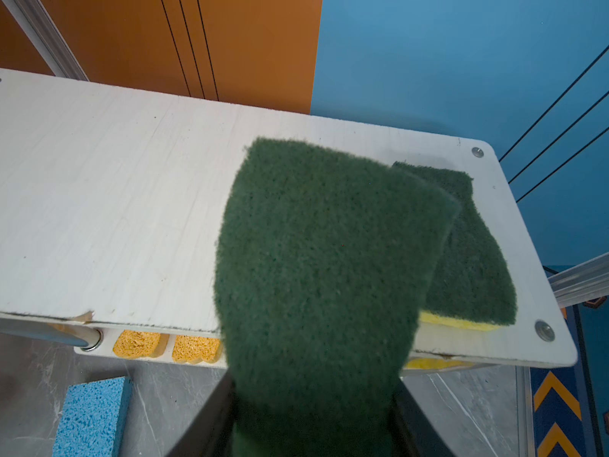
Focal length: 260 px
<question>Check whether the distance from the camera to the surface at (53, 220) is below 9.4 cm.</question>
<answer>no</answer>
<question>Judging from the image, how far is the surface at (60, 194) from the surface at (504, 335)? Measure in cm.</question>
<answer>I'd say 32.1 cm.</answer>
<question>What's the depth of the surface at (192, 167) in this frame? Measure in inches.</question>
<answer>Its depth is about 8.4 in.</answer>
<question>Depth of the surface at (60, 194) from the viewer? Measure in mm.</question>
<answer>Approximately 192 mm.</answer>
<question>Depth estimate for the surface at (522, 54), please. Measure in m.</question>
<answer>Maybe 0.284 m.</answer>
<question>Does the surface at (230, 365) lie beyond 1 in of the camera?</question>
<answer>yes</answer>
